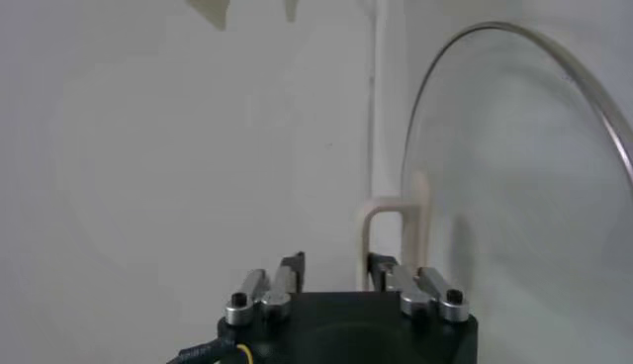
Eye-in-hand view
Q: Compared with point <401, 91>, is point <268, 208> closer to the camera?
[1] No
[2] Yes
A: [1]
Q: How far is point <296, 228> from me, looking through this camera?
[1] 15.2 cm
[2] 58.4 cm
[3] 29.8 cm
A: [2]
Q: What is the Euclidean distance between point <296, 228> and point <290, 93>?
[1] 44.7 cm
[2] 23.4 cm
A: [2]
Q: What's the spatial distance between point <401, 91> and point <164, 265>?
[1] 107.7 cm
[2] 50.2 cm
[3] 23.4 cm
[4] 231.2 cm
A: [2]
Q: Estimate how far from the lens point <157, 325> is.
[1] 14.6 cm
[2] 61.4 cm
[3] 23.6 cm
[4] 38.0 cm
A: [2]
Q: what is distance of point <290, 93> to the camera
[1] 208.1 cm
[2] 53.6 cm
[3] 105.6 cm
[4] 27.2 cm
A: [2]
